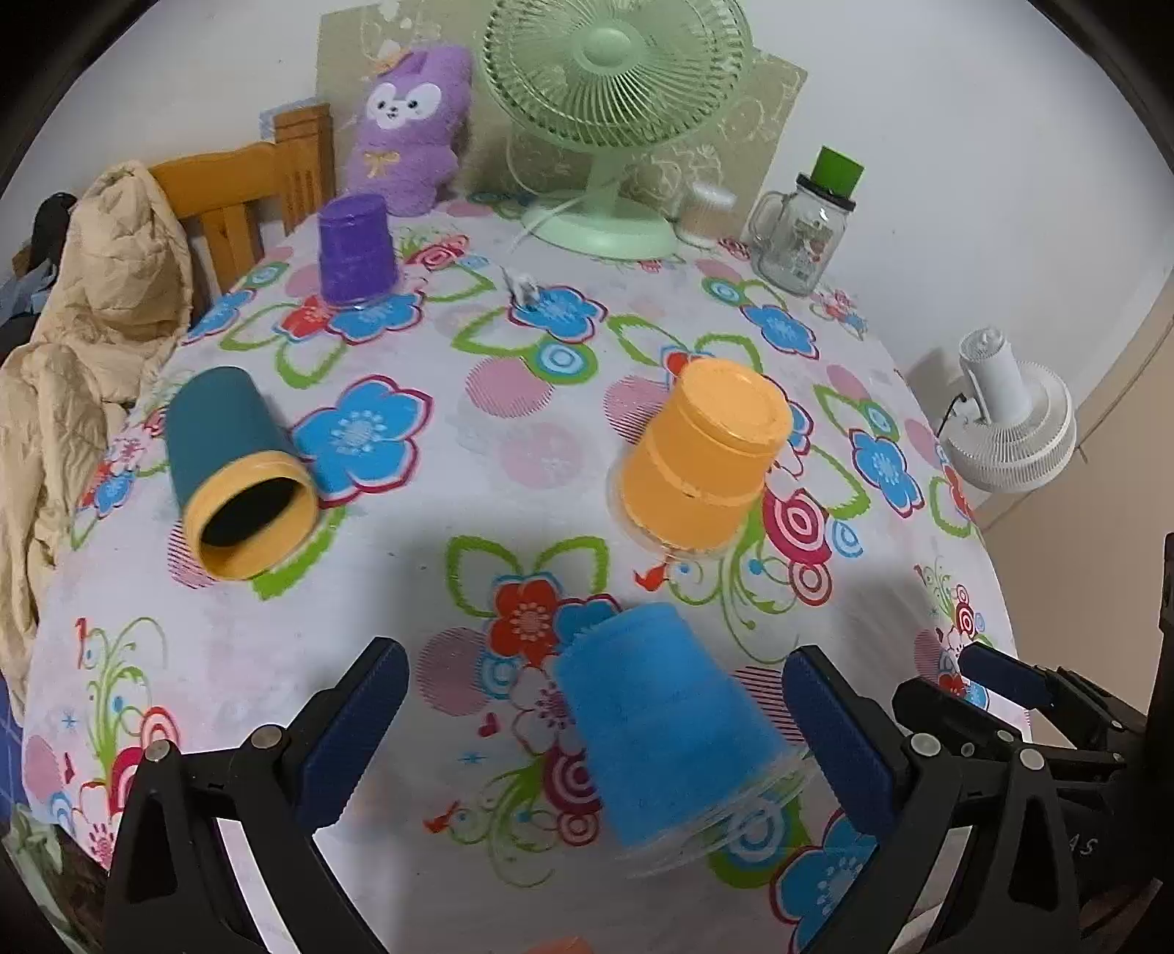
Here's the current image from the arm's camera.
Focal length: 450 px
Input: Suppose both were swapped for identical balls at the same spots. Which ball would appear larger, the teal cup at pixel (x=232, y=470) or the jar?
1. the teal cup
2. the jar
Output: 1.
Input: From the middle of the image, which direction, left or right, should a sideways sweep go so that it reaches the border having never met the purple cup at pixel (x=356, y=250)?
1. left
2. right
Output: 2.
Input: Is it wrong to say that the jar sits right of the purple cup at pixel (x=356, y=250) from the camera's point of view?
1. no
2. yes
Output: 1.
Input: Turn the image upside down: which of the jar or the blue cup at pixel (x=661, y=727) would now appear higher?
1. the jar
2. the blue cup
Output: 2.
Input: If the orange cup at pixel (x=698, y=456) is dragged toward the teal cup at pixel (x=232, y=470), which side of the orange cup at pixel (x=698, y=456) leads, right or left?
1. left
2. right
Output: 1.
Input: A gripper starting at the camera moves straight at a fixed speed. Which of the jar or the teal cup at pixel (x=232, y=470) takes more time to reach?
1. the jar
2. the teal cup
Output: 1.
